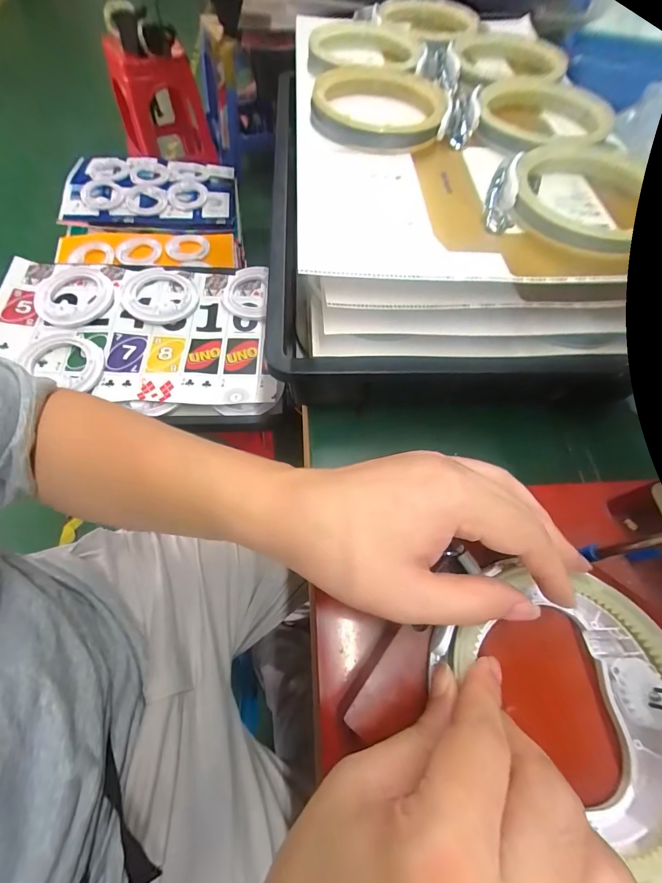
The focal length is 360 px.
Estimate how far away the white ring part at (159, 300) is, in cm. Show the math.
Endpoints: (121, 297), (199, 297)
Physical span ≈ 14.8 cm
Span in the image = 199 - 121 = 78 px
Distance = focal length × physical span / span in the image = 360 × 14.8 / 78 = 68.3 cm
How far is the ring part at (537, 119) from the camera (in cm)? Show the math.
Endpoints: (477, 128), (614, 113)
Physical span ≈ 13.2 cm
Span in the image = √((614 - 477)² + (128 - 113)²) = 138 px
Distance = focal length × physical span / span in the image = 360 × 13.2 / 138 = 34.4 cm
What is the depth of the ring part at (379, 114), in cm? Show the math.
Endpoints: (311, 95), (445, 116)
Physical span ≈ 12.7 cm
Span in the image = √((445 - 311)² + (116 - 95)²) = 136 px
Distance = focal length × physical span / span in the image = 360 × 12.7 / 136 = 33.6 cm
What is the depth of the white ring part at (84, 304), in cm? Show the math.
Endpoints: (33, 298), (114, 298)
Physical span ≈ 14.8 cm
Span in the image = 114 - 33 = 81 px
Distance = focal length × physical span / span in the image = 360 × 14.8 / 81 = 65.8 cm
